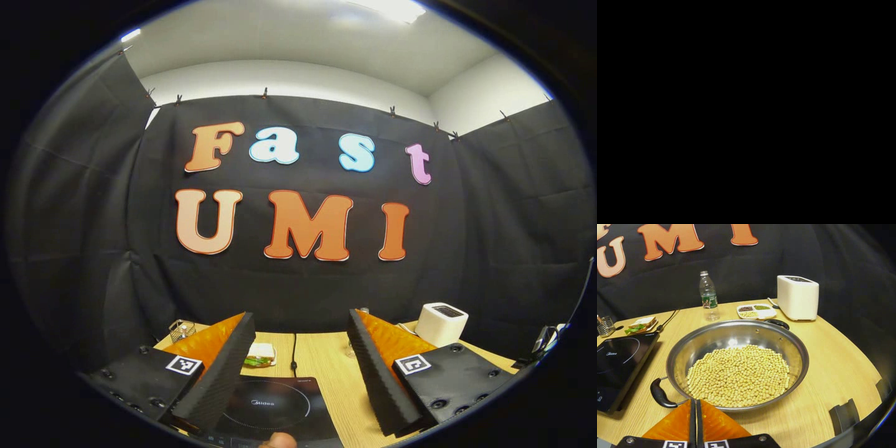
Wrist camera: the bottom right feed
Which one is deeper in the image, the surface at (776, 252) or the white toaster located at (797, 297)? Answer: surface at (776, 252)
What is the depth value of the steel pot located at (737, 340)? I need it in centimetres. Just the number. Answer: 36
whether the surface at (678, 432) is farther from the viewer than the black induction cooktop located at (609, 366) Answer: no
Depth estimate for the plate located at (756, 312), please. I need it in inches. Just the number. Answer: 22
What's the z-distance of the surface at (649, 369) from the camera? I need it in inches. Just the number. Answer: 12
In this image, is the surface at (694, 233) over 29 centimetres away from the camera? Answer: yes
